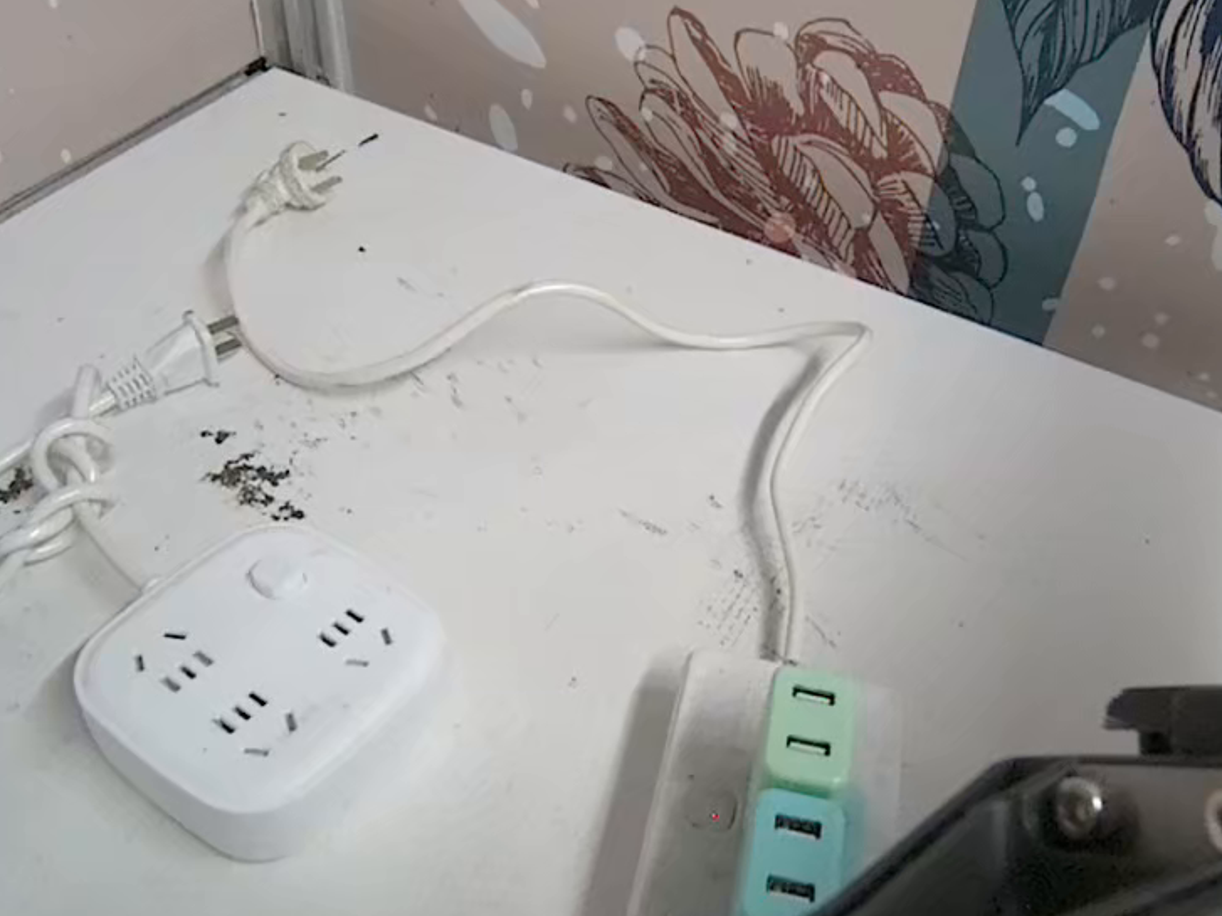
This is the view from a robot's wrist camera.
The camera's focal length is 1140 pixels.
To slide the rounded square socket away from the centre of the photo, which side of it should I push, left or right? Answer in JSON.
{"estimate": "right"}

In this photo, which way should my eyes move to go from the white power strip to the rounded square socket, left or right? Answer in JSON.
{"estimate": "left"}

